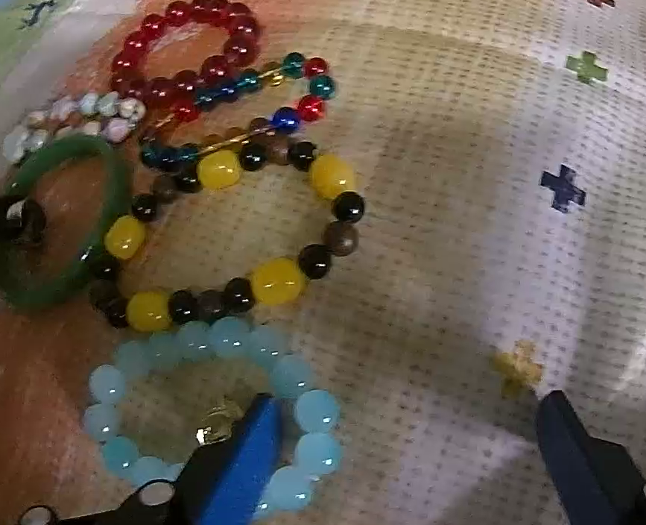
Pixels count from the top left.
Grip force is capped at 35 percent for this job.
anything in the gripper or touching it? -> Nothing is gripped between the jaws, though the left jaw overlaps the light blue beads in view.
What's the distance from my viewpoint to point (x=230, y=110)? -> ~16.4 cm.
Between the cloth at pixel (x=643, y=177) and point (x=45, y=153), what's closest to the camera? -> The cloth at pixel (x=643, y=177).
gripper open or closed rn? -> Open, jaws apart
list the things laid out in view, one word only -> Bracelets
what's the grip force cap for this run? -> 35 percent
